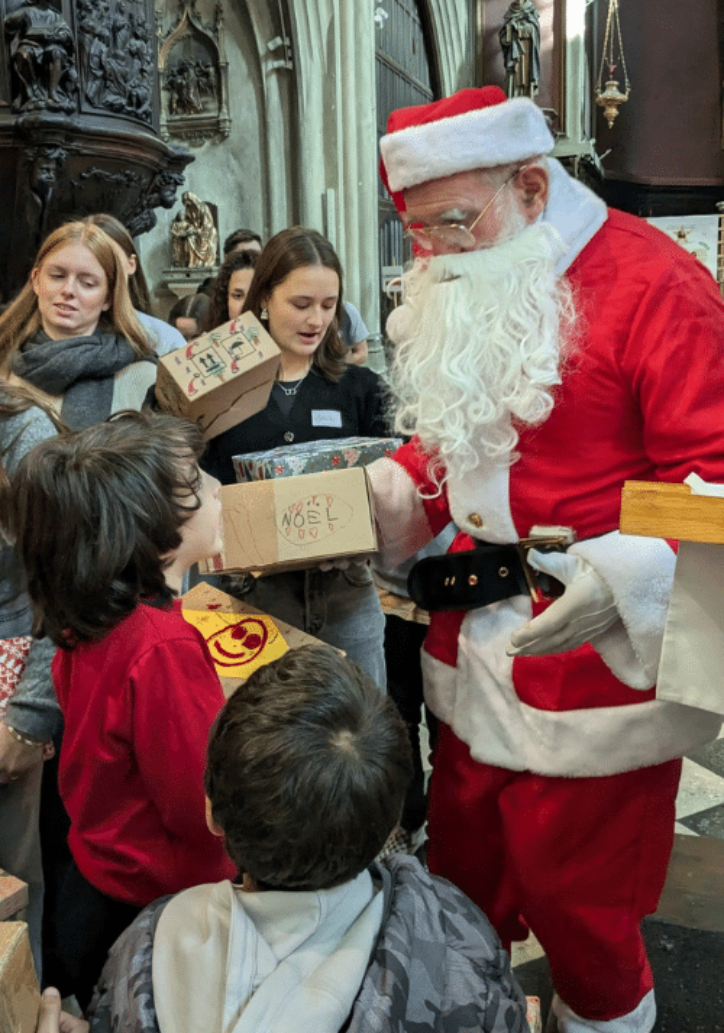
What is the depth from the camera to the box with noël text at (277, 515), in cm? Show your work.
Edge pixels: (199, 566), (377, 541)
True span parallel to the image plane ~ 33.8 cm
Span in pixels = sqrt((377 - 199)**2 + (566 - 541)**2) = 180 px
Focal length ~ 970 px
Distance = focal length * true span / span in pixels = 970 * 33.8 / 180 = 182.1 cm
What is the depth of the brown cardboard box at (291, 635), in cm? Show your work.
Edge pixels: (189, 589), (242, 683)
True span parallel to the image plane ~ 20.5 cm
Span in pixels = sqrt((242 - 189)**2 + (683 - 589)**2) = 108 px
Distance = focal length * true span / span in pixels = 970 * 20.5 / 108 = 184.1 cm
